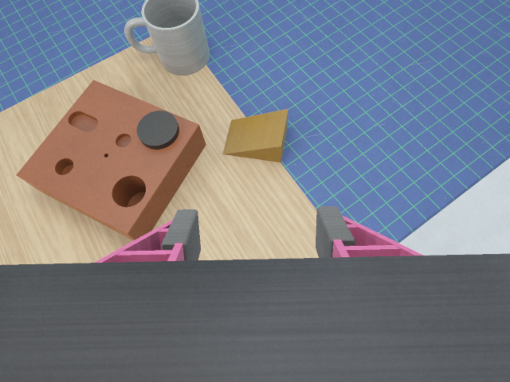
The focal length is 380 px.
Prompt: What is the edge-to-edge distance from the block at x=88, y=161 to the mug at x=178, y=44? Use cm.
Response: 7 cm

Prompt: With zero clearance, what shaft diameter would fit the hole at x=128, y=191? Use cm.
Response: 4 cm

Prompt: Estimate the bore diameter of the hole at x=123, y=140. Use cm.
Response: 2 cm

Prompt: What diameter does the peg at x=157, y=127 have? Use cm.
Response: 5 cm

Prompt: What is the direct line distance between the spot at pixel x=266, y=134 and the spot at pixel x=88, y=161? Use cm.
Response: 21 cm

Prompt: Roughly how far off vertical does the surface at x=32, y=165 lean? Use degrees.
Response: 90°

